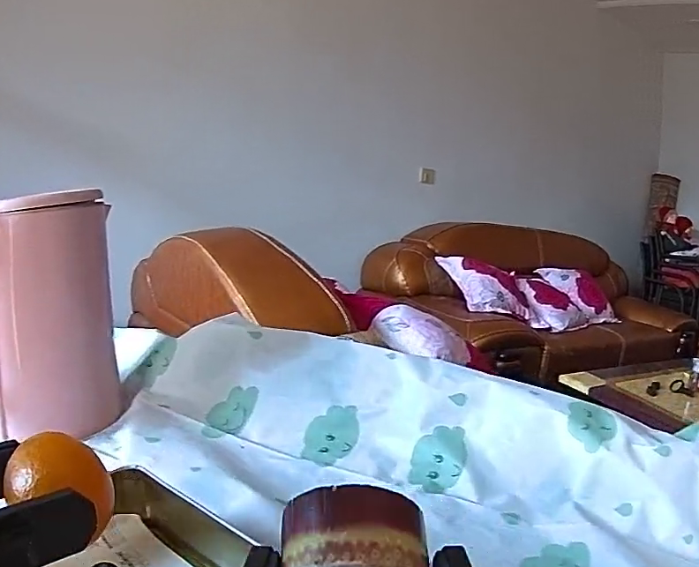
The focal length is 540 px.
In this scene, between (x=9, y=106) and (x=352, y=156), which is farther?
(x=352, y=156)

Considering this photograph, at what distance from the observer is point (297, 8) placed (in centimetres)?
254.1

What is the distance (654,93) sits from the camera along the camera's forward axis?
4.064 meters

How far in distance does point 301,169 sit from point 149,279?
112.3 centimetres

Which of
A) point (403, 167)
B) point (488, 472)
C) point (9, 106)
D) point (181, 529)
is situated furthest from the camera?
point (403, 167)

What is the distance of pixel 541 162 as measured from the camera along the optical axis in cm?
348.6

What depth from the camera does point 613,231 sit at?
394.4 centimetres

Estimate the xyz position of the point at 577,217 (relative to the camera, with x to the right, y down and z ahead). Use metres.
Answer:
(1.636, -0.551, 3.711)

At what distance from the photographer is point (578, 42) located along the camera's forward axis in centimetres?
352.5

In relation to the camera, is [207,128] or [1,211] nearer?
[1,211]

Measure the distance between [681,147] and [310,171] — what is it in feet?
11.015

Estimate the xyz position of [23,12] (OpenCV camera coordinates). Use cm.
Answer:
(-140.4, -132.5, 189.6)

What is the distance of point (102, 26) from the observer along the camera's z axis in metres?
2.096

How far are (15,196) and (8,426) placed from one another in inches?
80.54

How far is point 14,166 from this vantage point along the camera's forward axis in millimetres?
1995

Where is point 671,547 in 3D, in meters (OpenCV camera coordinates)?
(0.230, 0.171, 0.298)

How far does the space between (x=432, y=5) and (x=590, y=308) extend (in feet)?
6.544

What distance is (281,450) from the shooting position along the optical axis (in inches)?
16.54

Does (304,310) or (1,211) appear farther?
(304,310)

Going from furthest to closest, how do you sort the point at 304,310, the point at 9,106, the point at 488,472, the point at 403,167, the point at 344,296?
the point at 403,167 → the point at 9,106 → the point at 344,296 → the point at 304,310 → the point at 488,472

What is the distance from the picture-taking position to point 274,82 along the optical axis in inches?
100.17

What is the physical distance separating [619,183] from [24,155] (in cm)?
398.2

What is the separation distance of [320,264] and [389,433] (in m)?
2.403
